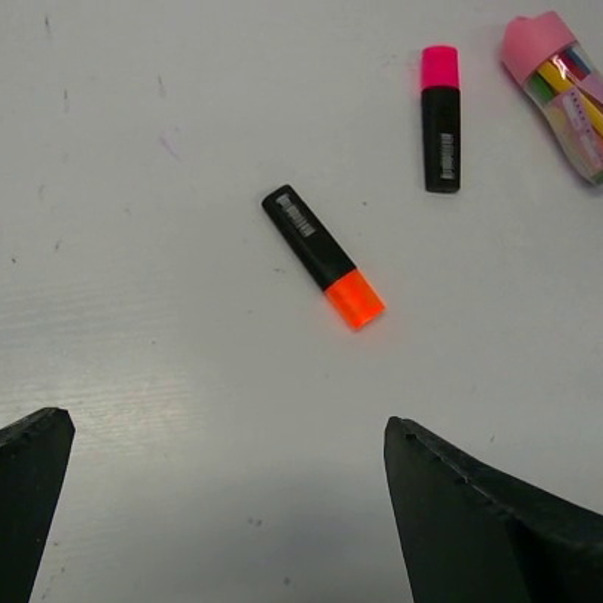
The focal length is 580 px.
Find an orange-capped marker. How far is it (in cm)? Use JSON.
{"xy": [347, 289], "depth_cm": 36.8}
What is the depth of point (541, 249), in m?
0.404
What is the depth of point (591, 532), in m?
0.074
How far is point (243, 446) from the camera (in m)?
0.358
